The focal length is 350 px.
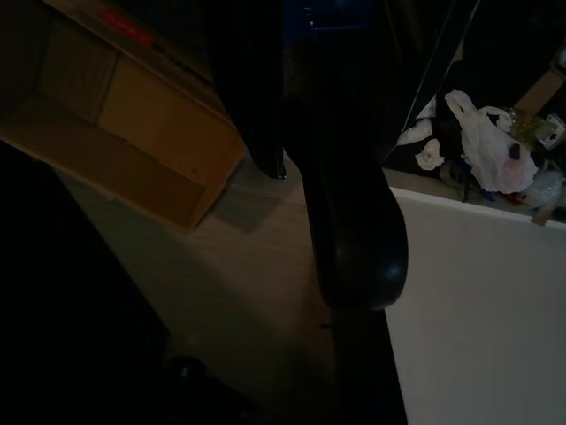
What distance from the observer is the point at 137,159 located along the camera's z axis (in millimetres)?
751

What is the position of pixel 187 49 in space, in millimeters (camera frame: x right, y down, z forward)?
(-177, -306, 643)

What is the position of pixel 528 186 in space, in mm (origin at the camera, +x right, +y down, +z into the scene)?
(480, -56, 680)

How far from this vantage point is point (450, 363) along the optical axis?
0.42 metres

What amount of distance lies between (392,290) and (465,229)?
680mm

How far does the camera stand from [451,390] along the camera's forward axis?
393 mm

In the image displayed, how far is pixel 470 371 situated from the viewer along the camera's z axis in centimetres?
41.8

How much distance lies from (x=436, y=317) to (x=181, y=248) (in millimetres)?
643

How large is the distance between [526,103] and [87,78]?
0.83m

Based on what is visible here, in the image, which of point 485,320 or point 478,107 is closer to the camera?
point 485,320

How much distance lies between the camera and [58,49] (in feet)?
2.10

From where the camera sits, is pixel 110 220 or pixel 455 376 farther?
pixel 110 220

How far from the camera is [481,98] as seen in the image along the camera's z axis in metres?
0.66

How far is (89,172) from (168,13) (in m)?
0.32

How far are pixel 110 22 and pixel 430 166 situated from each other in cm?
63.7

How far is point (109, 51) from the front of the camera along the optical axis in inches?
25.07

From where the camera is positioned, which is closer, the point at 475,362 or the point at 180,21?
the point at 475,362

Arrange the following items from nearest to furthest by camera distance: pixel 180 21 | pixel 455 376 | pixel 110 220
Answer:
pixel 455 376, pixel 180 21, pixel 110 220

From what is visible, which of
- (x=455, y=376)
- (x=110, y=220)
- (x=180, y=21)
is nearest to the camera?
(x=455, y=376)

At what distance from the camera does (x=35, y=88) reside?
0.68 m

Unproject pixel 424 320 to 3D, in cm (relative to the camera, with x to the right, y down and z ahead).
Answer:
(18.8, 14.1, 46.6)

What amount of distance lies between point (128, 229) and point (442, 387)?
2.528ft

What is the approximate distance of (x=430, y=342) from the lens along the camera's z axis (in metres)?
0.44
